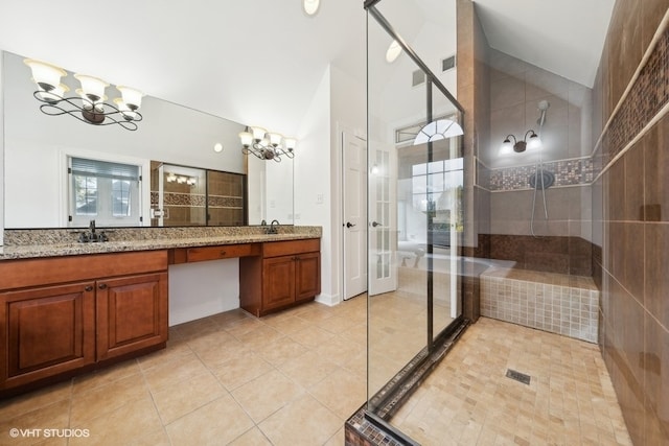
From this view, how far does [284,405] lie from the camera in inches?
49.9

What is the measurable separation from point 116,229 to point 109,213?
13 cm

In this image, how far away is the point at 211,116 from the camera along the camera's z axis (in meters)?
2.51

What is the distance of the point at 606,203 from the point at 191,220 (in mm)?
3157

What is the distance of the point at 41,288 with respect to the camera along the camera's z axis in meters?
1.31

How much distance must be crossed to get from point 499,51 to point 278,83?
2371 mm

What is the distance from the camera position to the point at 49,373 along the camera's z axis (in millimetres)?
1341

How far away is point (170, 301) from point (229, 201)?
3.60 feet

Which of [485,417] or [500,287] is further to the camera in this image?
[500,287]

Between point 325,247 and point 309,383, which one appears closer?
point 309,383

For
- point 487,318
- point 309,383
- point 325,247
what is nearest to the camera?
point 309,383

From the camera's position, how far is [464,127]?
82.6 inches

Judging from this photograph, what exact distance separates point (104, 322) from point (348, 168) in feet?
8.16

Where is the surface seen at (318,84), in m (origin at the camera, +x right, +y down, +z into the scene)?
(-0.19, -1.63, 2.82)

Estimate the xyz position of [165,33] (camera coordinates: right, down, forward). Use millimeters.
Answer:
(-1345, -1507, 1913)

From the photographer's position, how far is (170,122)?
88.5 inches

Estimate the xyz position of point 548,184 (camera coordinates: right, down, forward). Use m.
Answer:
(2.14, -0.39, 2.40)

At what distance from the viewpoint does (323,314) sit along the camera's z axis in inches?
97.3

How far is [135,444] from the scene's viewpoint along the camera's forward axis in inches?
41.2

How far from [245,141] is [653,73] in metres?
2.81

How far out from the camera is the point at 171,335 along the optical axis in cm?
204

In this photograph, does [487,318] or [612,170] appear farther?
[487,318]

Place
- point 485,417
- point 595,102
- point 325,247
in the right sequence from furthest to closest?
point 325,247 → point 595,102 → point 485,417
